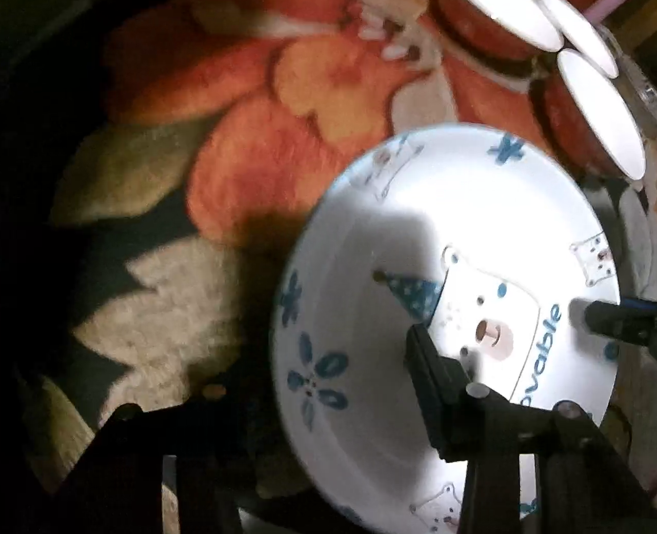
### Of the point at <569, 312> and the point at <530, 122>, which lies nearer to the camera? Answer in a sentence.
When the point at <569, 312> and the point at <530, 122> are compared by distance to the camera, the closer is the point at <569, 312>.

### Which of the point at <280, 7> and the point at <402, 433> is the camera farther from? Answer in a sentence.
Of the point at <280, 7> and the point at <402, 433>, the more remote from the camera is the point at <280, 7>.

### How far into the scene is the point at <357, 221>, counting from the camera? Answer in inches. Answer in a sentence.
The point at <357, 221> has a depth from the camera of 4.7 inches.

### Give the depth of the plate seen at <457, 218> relative to the camera. Answer in inches. Answer in a sentence.
The scene depth at the plate seen at <457, 218> is 5.4 inches.

### What's the distance to the point at <598, 250> from the camera position? Answer in inches. Answer in a sentence.
From where the picture was taken, the point at <598, 250> is about 5.1 inches away.

### the depth at the point at <435, 264>? Answer in inches. Answer in a sentence.
In camera coordinates, the point at <435, 264> has a depth of 5.3 inches.

